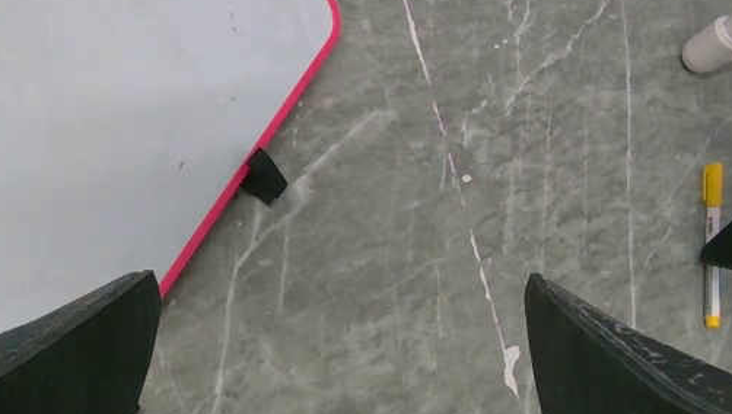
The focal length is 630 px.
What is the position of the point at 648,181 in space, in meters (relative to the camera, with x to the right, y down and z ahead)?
(0.226, -0.020, 0.504)

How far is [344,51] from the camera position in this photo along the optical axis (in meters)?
0.454

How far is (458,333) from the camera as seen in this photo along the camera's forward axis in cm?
41.0

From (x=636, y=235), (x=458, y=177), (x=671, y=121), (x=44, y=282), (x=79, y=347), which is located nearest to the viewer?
(x=79, y=347)

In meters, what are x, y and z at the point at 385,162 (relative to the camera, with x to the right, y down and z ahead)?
(0.014, -0.030, 0.434)

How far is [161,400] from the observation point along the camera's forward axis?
0.342 metres

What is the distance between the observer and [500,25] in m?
0.509

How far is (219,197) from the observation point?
360 millimetres

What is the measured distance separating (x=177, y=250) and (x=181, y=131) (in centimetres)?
6.4

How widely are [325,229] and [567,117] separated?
225 millimetres

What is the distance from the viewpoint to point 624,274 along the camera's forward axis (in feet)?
1.531

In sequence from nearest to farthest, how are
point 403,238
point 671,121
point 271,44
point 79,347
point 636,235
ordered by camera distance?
point 79,347
point 271,44
point 403,238
point 636,235
point 671,121

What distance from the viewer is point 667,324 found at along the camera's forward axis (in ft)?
1.523

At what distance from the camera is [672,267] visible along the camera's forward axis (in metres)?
0.483

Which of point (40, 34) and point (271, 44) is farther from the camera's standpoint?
point (271, 44)

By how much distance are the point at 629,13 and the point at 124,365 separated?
1.829 feet

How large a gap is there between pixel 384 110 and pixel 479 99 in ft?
0.260

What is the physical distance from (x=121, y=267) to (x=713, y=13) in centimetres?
57.7

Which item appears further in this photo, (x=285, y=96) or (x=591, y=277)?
(x=591, y=277)

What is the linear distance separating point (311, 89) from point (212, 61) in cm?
9.1

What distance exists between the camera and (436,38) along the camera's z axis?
0.484 m

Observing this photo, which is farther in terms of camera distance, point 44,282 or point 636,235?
point 636,235

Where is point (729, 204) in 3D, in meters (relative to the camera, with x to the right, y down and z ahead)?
(0.304, -0.002, 0.523)
